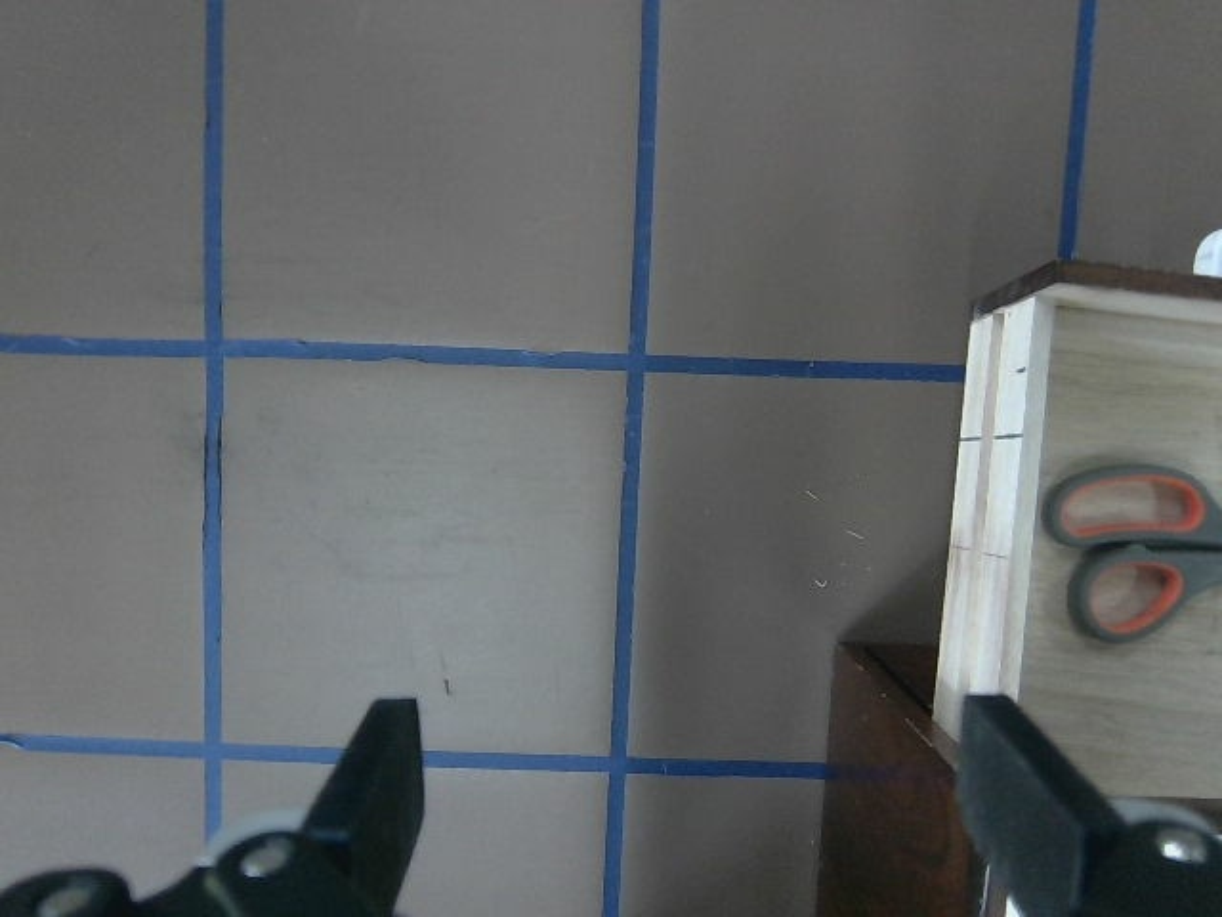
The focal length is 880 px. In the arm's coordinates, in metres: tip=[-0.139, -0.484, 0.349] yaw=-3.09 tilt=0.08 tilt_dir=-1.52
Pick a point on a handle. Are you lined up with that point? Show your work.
Handle: pixel (1127, 591)
Spot straight below the gripper: (638, 543)
Offset right in the picture: about 0.220 m
Offset up in the picture: about -0.009 m
Picture right, in the arm's axes = (cos(yaw), sin(yaw)) = (cos(-3.09), sin(-3.09)) = (-0.999, -0.052)
Picture up, in the arm's axes = (-sin(yaw), cos(yaw)) = (0.052, -0.999)
Move = offset right * picture right + offset up * picture up = 0.220 * (-0.999, -0.052) + (-0.009) * (0.052, -0.999) = (-0.220, -0.002) m
New position = tip + move = (-0.139, -0.484) + (-0.220, -0.002) = (-0.359, -0.486) m
Length of the move = sqrt((-0.220)^2 + (-0.002)^2) = 0.220 m
Lined up (within 0.02 m)? 0.220 >= 0.02, so no
